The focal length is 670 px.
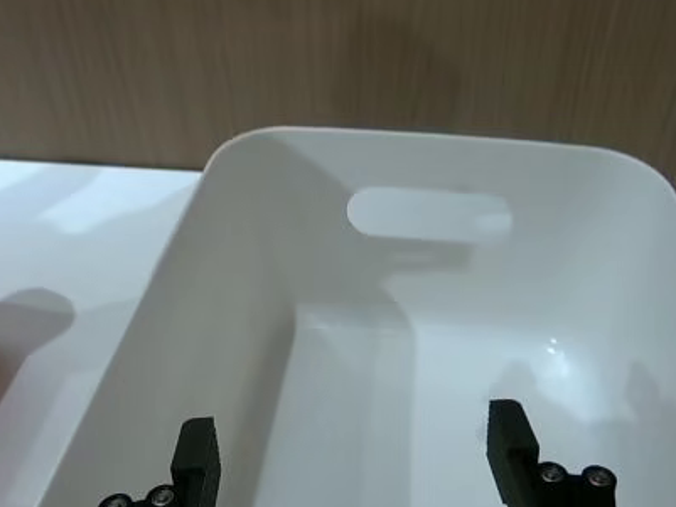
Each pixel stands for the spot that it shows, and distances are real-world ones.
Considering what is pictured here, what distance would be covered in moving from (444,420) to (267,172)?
149mm

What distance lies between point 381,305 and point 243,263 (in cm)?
8.6

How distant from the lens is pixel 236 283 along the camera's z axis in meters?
0.319

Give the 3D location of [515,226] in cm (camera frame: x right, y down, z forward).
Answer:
(8.8, -1.4, 32.9)

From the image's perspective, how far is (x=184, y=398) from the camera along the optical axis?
26.4 cm

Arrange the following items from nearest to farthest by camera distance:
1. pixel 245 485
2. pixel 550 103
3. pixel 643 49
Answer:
pixel 245 485, pixel 643 49, pixel 550 103

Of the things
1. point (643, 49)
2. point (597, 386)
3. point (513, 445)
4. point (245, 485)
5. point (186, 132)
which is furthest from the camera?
point (186, 132)

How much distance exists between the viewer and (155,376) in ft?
0.791

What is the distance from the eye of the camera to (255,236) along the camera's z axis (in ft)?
1.078

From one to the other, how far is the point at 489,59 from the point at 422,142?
0.145 m

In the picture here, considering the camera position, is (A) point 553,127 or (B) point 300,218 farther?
(A) point 553,127

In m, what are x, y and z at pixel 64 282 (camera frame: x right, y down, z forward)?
(-0.166, 0.017, 0.404)

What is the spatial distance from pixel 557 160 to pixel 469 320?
0.104 meters

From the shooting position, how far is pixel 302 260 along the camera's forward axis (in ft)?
1.159

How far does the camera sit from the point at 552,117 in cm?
43.8

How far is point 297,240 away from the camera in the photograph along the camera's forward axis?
0.344 meters

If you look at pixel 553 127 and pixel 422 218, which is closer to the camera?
pixel 422 218

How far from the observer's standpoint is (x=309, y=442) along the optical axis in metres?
0.322

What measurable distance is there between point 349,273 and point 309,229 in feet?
0.117

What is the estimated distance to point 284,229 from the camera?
339mm

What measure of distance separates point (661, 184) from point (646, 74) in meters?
0.156

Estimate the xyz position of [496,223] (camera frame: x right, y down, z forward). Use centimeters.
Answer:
(7.9, -1.5, 32.9)

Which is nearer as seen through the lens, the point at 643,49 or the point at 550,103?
the point at 643,49
